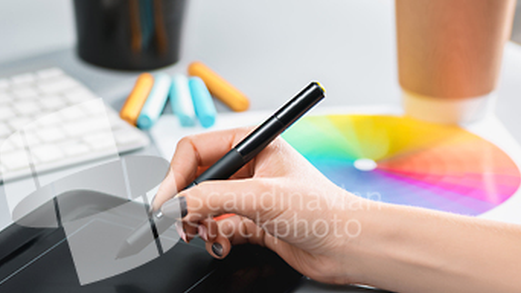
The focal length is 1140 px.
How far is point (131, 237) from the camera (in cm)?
64.8
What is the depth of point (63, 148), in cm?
73.6
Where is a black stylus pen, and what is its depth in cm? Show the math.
Location: (230, 162)
Opposite edges: (118, 257), (322, 87)
Size in the image = sqrt((322 - 118)^2 + (257 - 87)^2) = 266 px
Real size ≈ 15.2 cm
Depth = focal length * real size / size in the image = 1140 * 15.2 / 266 = 65.1 cm
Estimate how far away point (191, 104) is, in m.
0.808
